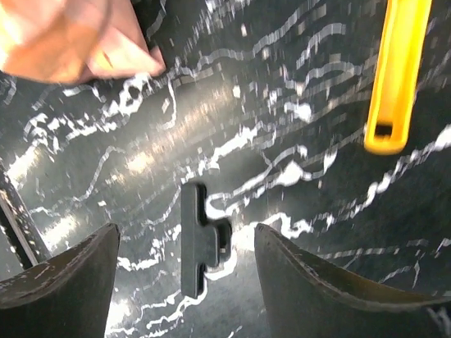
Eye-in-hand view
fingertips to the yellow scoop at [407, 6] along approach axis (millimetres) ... 135
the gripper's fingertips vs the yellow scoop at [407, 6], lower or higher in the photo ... lower
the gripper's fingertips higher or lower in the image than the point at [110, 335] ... higher
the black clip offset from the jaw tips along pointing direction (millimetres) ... 67
